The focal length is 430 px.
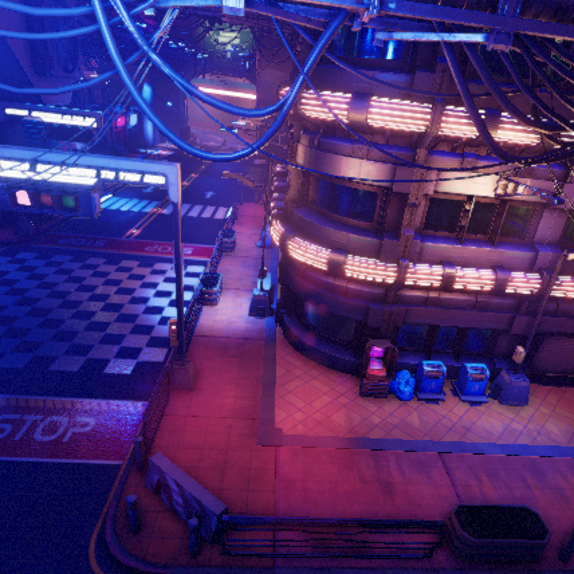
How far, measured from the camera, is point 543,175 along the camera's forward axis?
44.6 feet

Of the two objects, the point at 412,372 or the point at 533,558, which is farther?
the point at 412,372

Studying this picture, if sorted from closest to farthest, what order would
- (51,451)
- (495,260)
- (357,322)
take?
(51,451) < (495,260) < (357,322)

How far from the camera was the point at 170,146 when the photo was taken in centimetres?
6976

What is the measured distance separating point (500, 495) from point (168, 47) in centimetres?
5570

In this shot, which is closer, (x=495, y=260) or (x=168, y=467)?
(x=168, y=467)

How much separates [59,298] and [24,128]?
102 ft

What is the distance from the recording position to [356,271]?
14.2m

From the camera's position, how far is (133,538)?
948cm

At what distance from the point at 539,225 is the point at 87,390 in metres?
16.2

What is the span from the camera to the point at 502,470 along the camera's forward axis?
12.1 m

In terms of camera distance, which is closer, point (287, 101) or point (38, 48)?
point (287, 101)

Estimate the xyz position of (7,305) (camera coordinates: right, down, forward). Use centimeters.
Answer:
(-1212, 89, 1940)

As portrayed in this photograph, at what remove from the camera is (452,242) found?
47.2 ft

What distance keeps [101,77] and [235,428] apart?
9.74 meters

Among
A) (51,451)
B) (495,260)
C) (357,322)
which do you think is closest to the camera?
(51,451)

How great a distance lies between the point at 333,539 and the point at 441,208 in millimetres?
10697

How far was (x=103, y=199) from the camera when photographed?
37026 millimetres

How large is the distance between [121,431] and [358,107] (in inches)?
460

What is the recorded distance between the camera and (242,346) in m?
17.4

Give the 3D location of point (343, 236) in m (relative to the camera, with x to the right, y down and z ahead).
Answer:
(1.95, -1.63, 14.46)

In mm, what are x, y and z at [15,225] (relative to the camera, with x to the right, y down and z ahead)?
(-17088, -3704, 28562)

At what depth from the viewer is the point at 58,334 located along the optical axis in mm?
17504
